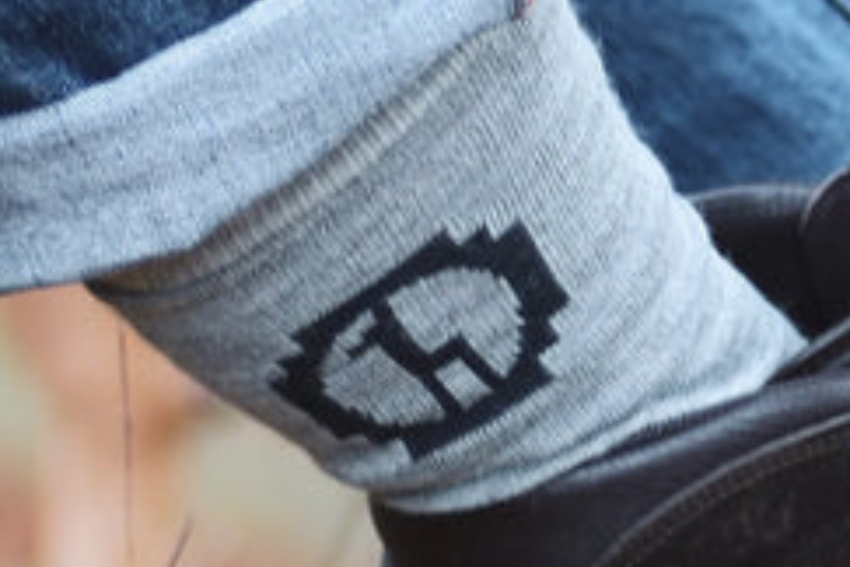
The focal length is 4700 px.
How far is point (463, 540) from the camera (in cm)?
86.5
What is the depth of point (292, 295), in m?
0.826
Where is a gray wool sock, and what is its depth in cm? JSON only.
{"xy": [466, 285], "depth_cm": 83.1}
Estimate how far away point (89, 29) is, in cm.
80.7
